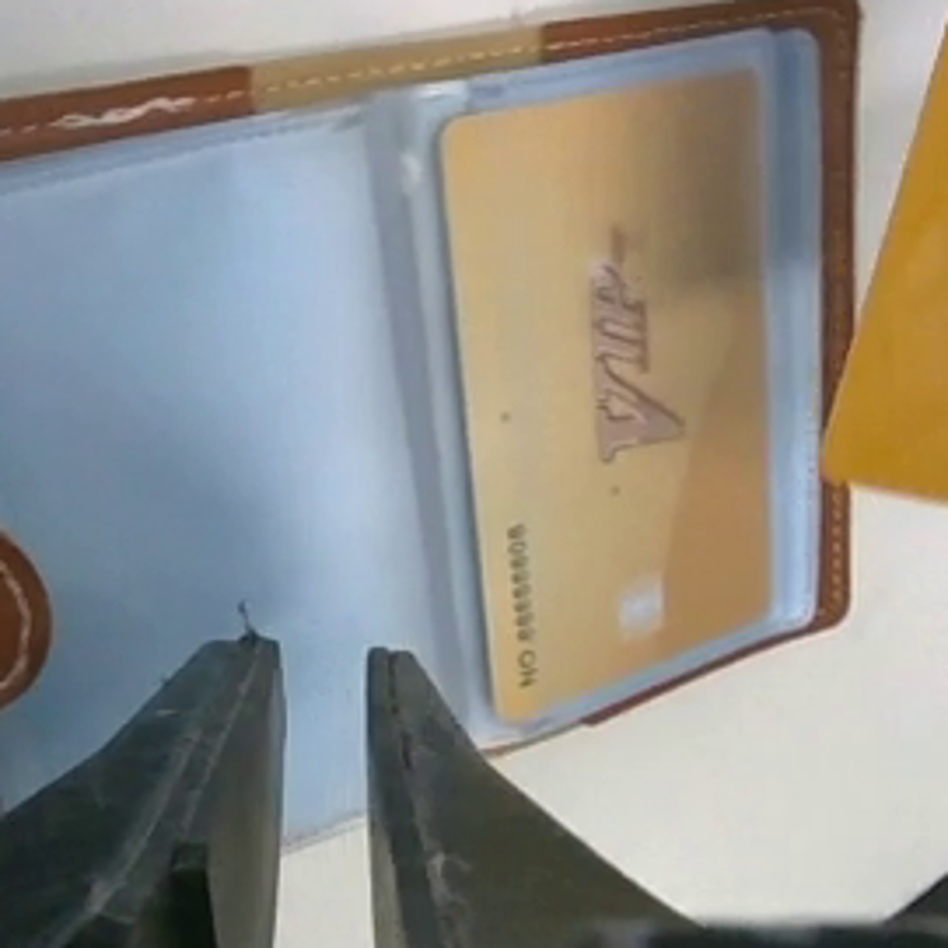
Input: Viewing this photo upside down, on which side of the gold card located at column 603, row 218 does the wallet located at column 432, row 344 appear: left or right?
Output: Right.
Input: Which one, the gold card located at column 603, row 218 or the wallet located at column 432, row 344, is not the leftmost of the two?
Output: The gold card.
